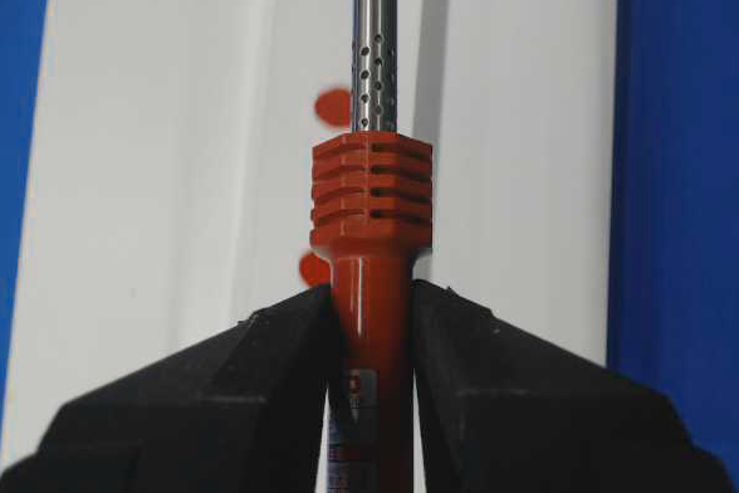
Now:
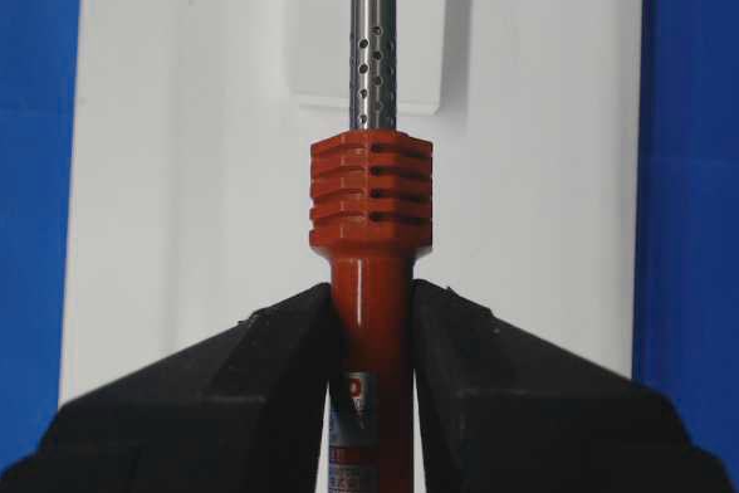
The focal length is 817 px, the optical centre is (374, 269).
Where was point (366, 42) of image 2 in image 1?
moved
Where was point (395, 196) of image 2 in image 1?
moved
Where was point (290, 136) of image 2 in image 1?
hidden
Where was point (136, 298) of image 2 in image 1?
out of view
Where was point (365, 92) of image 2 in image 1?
moved
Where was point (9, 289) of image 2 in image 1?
out of view
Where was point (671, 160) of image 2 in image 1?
hidden
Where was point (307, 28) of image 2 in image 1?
hidden
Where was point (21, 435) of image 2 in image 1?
out of view
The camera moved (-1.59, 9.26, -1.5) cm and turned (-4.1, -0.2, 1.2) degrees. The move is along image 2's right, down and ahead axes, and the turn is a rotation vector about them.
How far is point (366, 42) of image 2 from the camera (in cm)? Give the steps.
Same point in image 1: it moved, so can't triangulate
Depth by eye ≈ 15.9 cm
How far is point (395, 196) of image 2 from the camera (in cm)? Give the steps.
Same point in image 1: it moved, so can't triangulate
Depth by eye ≈ 15.3 cm
